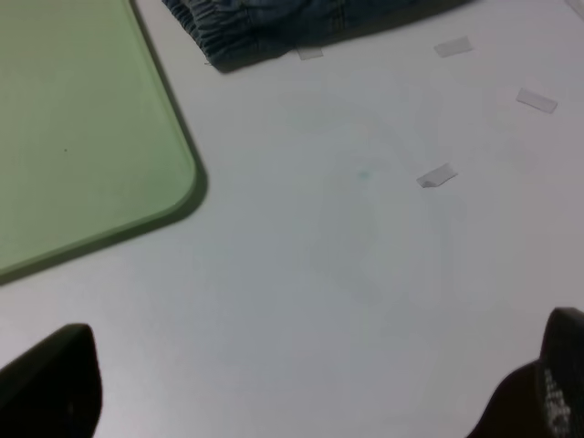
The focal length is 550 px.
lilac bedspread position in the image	lilac bedspread not found
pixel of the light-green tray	<82, 138>
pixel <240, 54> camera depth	46.4 cm
